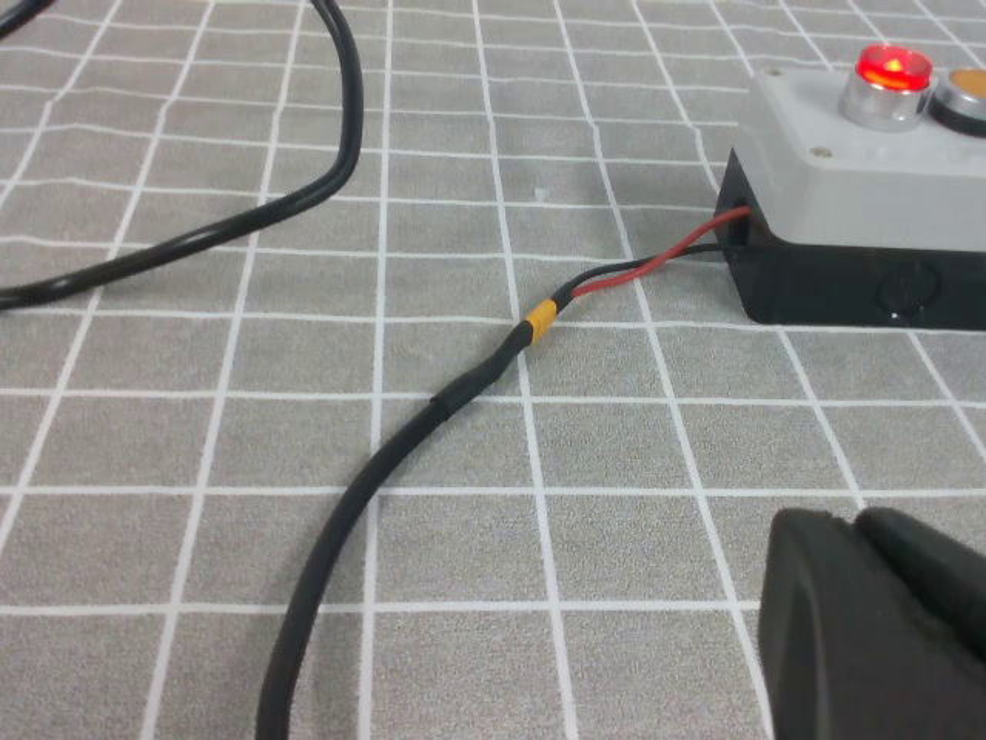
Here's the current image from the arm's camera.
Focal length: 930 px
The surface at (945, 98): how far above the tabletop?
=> 2.9 inches.
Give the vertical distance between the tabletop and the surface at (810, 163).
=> 2.5 inches.
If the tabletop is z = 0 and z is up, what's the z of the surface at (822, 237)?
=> 1.5 inches.
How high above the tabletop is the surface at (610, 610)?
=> 0.0 inches.
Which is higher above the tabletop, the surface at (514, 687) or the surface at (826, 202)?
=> The surface at (826, 202).
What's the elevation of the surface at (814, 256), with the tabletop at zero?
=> 1.1 inches.
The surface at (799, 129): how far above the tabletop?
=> 2.6 inches.
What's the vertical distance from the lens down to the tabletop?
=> 8.2 inches.
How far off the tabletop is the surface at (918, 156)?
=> 2.5 inches.
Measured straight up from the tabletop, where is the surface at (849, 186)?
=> 2.2 inches.
